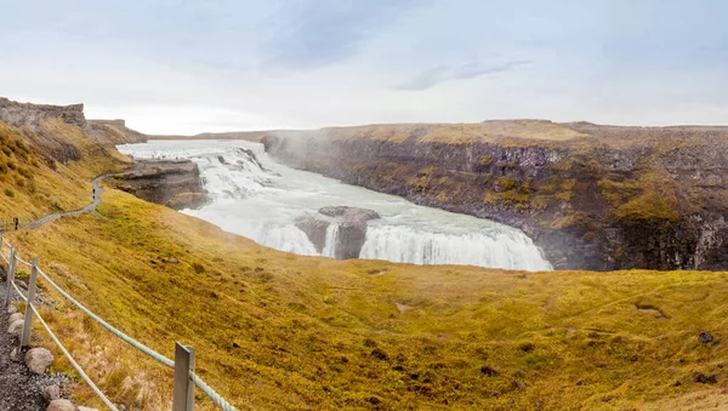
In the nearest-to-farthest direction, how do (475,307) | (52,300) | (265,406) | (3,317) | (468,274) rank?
(3,317) → (52,300) → (265,406) → (475,307) → (468,274)

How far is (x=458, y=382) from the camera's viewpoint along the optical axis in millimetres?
35812

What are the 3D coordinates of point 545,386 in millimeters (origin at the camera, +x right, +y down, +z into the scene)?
(14837, 14787, 35719)

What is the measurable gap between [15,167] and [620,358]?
6762cm

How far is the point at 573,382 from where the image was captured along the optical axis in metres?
35.7

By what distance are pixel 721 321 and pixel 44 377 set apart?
167 feet

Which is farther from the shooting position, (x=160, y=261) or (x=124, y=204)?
(x=124, y=204)

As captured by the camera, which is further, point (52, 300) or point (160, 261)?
point (160, 261)

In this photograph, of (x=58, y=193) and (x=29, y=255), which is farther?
(x=58, y=193)

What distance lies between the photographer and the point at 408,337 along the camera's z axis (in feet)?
144

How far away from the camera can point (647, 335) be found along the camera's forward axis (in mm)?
42281

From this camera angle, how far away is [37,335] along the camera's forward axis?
35.5 ft

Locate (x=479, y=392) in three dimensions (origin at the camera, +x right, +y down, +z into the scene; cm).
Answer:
(925, 1491, 3484)

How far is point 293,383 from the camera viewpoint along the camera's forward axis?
28219 millimetres

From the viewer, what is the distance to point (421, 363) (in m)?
38.6

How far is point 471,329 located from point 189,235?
39.9m

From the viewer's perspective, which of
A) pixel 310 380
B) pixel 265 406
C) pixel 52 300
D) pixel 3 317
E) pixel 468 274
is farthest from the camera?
pixel 468 274

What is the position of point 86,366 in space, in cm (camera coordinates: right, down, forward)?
(-636, 370, 1002)

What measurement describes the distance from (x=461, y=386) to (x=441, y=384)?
1693mm

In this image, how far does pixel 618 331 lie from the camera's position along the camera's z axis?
4353cm

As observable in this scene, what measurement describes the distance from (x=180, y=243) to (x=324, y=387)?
33.7 meters

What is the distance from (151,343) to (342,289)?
34522 millimetres

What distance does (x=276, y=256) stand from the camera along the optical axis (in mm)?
63562
